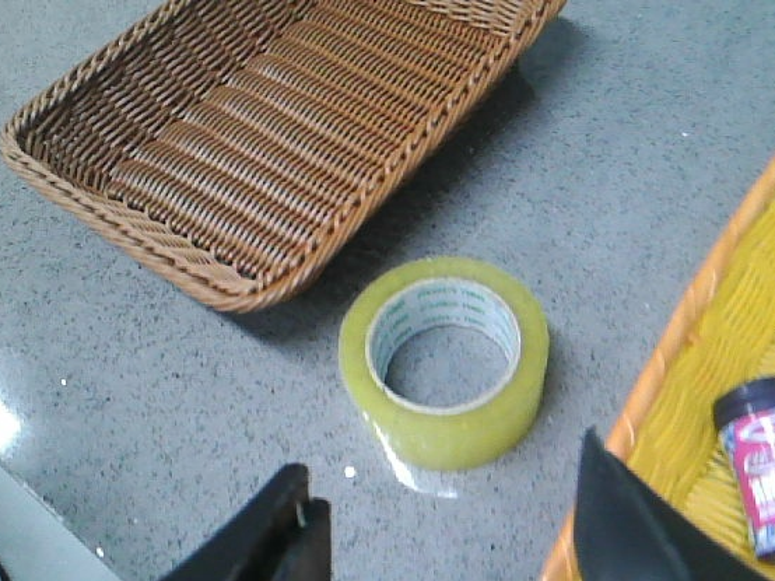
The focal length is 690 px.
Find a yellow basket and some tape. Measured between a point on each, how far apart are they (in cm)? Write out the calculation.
Yellow basket: pixel (747, 322), depth ≈ 37.2 cm
Tape: pixel (424, 294), depth ≈ 38.8 cm
Offset in the image plane ≈ 17.4 cm
Depth offset = 38.8 − 37.2 = 1.6 cm
Straight-line distance = √(offset in the image plane² + depth offset²) = √(17.4² + 1.6²) = 17.5 cm
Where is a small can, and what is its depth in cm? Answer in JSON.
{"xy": [771, 426], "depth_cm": 31.6}
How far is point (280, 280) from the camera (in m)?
0.367
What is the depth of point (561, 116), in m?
0.500
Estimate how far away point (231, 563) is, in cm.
8.1
